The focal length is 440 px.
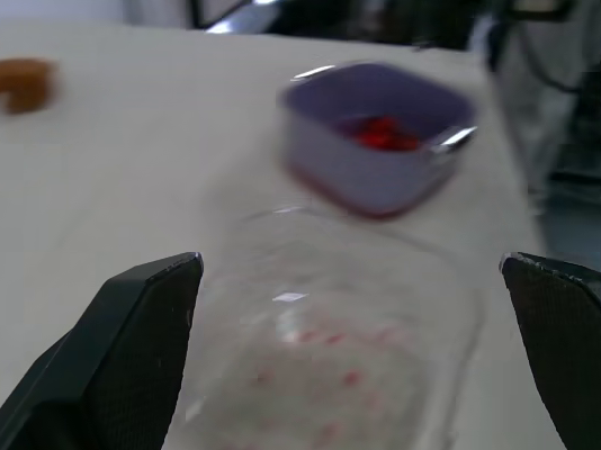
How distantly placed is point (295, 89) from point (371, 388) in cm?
27.8

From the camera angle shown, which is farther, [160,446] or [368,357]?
[368,357]

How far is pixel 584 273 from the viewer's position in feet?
0.249

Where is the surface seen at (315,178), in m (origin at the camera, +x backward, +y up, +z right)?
(-0.393, 0.041, 0.014)

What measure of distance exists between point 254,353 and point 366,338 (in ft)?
0.241

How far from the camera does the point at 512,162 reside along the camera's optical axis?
0.454 metres

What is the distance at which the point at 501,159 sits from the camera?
0.458 metres

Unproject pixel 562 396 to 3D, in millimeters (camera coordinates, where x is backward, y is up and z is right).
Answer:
(-76, -31, 47)

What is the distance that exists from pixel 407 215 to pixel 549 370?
310mm

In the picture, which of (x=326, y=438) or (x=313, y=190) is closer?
(x=326, y=438)

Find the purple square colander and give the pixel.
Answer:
(340, 161)

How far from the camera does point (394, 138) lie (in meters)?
0.433

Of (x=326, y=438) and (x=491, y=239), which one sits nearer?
(x=326, y=438)

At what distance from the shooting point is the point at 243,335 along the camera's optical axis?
286mm

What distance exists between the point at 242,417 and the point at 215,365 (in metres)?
0.038

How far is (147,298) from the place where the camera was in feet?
0.235

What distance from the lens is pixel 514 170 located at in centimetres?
44.4

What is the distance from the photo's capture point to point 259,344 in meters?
0.283
